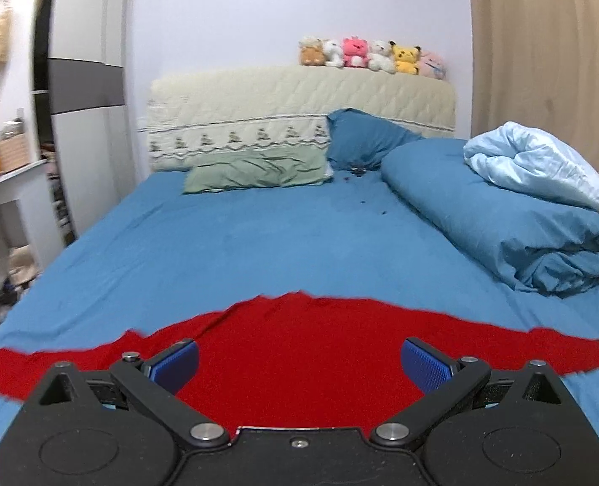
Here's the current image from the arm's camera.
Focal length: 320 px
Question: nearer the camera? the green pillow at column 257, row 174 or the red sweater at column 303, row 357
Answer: The red sweater

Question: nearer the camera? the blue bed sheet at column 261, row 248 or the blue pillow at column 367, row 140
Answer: The blue bed sheet

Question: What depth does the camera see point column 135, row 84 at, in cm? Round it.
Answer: 148 cm

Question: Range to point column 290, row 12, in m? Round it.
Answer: 1.41 m

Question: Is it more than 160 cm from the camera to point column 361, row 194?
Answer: No

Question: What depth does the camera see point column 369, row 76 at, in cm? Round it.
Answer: 150 cm

